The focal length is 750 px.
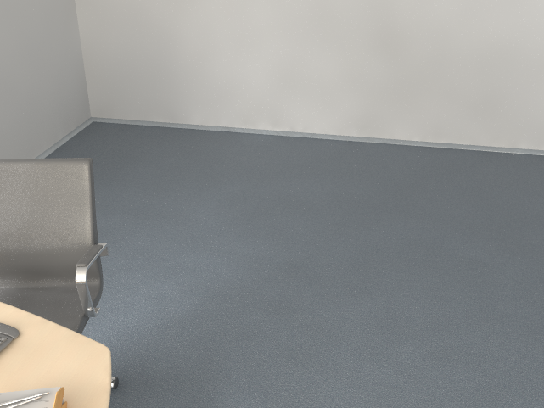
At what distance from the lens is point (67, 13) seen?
615 cm

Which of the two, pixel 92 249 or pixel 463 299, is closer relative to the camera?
pixel 92 249

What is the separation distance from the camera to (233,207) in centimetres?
511

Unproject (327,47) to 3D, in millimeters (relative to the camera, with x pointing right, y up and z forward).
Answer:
(433, 1221, 5886)

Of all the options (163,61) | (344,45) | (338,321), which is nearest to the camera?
(338,321)

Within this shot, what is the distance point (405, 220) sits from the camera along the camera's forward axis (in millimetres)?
4871

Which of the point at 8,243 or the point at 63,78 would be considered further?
the point at 63,78

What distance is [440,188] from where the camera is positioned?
5295 millimetres

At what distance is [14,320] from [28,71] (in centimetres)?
340

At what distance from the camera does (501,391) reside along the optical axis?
11.1ft

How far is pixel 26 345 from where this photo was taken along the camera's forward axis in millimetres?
2574

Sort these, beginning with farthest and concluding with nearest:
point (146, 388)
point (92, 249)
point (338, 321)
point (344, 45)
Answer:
point (344, 45), point (338, 321), point (146, 388), point (92, 249)

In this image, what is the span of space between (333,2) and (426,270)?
2408 mm

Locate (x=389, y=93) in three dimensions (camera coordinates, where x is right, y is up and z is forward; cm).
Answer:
(93, 87, 592)

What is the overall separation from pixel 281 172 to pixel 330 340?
2.08 m

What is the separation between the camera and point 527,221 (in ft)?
15.8

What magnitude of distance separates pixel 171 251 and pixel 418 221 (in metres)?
1.60

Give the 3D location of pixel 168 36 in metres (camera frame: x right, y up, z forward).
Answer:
(-0.84, 1.36, 6.18)

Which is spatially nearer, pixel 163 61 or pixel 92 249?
pixel 92 249

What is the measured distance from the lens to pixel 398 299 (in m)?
4.06

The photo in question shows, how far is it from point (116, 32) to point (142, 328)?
3.21 meters

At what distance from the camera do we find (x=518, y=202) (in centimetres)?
508

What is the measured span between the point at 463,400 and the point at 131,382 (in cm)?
152
